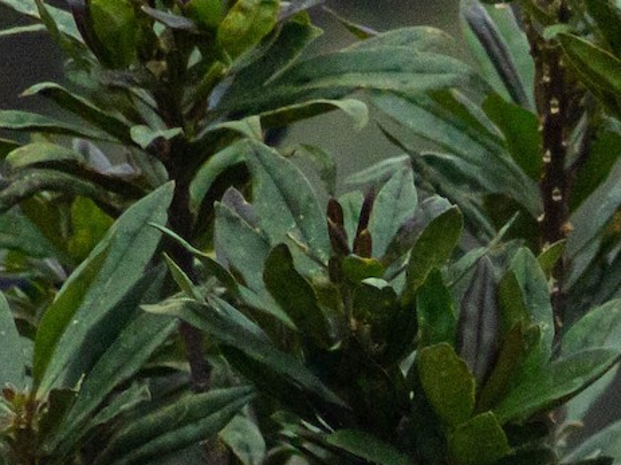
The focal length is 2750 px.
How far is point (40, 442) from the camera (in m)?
1.103
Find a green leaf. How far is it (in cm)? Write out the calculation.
Position in the image: (99, 296)
Endpoints: (38, 391), (172, 185)
Size in pixels = sqrt((172 - 38)^2 + (391 - 185)^2) = 246 px
Real size ≈ 9.9 cm
Distance = focal length * real size / size in pixels = 2750 * 9.9 / 246 = 110.7 cm
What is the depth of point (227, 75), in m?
1.190
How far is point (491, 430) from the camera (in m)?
1.047
